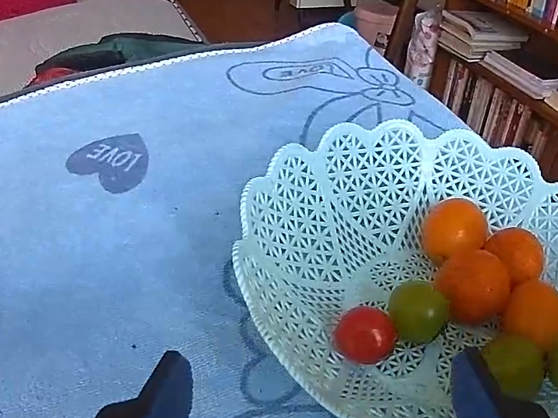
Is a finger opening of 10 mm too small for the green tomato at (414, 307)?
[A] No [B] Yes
[B] Yes
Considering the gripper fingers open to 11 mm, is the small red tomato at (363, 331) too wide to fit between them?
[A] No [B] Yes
[B] Yes
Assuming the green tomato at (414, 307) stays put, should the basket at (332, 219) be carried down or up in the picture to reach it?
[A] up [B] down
[B] down
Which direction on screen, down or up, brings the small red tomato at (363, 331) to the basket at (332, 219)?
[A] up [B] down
[A] up
